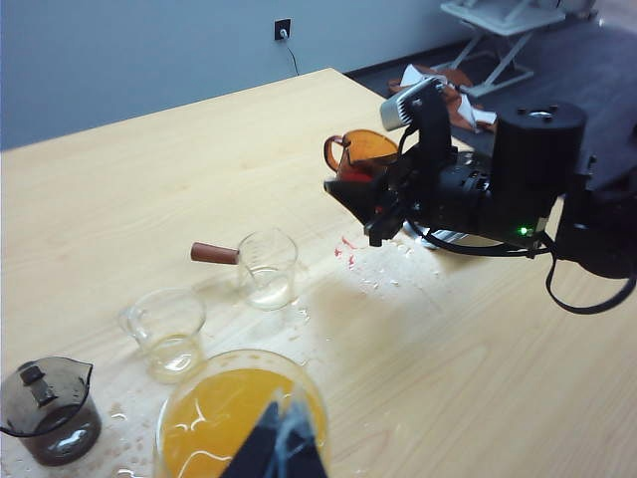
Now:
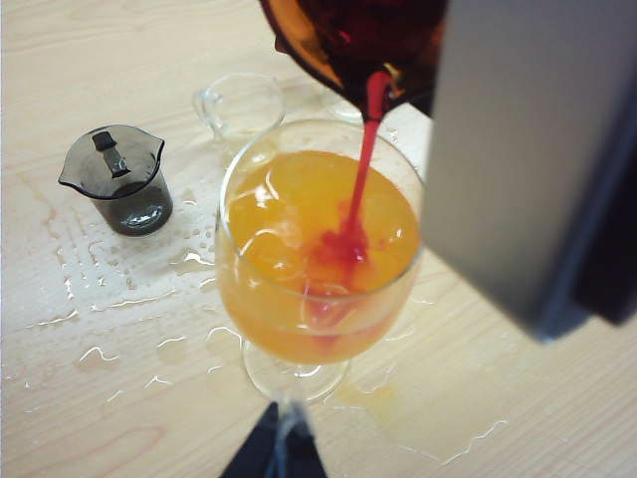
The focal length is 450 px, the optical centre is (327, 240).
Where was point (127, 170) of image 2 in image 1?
[55, 397]
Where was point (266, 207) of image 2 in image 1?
[196, 430]
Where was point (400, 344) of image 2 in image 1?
out of view
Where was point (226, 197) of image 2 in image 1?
[161, 428]
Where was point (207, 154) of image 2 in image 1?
[133, 364]
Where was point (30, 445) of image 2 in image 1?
out of view
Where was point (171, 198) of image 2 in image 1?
[100, 416]
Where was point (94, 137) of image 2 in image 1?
[22, 375]
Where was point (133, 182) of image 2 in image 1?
[61, 407]
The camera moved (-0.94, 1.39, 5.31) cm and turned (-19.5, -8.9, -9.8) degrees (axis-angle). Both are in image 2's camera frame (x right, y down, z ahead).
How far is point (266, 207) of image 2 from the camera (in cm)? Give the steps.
Same point in image 1: (196, 430)
Lens distortion: small
Without the rotation = (196, 430) rotated by (19.5, 8.9, 9.8) degrees = (261, 247)
Parallax in y = 247 - 207 = 40 px
Pixels from centre = 247 - 240 = 7 px
Depth = (focal length * move down - pixels from centre * move ahead) / parallax = (450 * 1.39 - 7 * 5.31) / 40 = (625.5 - 37.17) / 40 = 588.33 / 40 = 14.7 cm
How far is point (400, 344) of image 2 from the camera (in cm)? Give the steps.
Same point in image 1: out of view, so can't triangulate
Depth ~ 32.5 cm
